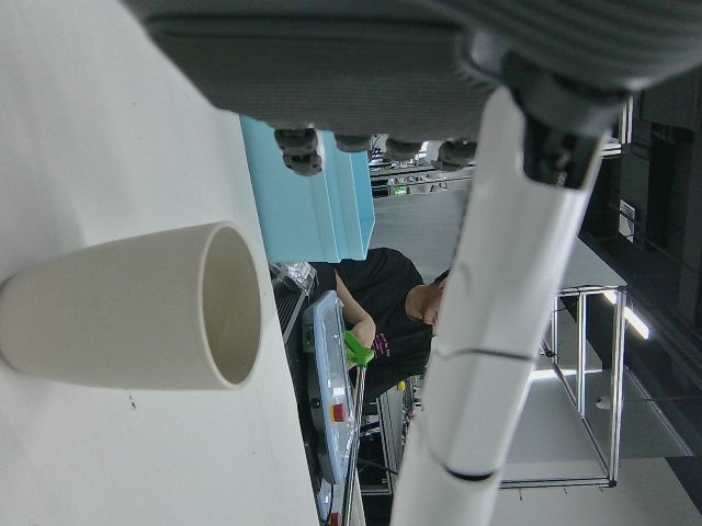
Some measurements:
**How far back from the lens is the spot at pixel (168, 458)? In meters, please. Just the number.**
0.361

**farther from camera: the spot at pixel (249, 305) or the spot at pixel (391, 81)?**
spot at pixel (249, 305)

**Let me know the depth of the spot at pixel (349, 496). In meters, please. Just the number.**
0.905

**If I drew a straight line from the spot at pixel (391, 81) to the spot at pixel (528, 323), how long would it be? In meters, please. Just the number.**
0.046

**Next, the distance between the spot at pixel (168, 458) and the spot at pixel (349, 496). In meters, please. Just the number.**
0.624

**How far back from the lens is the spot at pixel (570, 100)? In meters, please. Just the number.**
0.068

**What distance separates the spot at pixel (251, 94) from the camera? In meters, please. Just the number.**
0.088

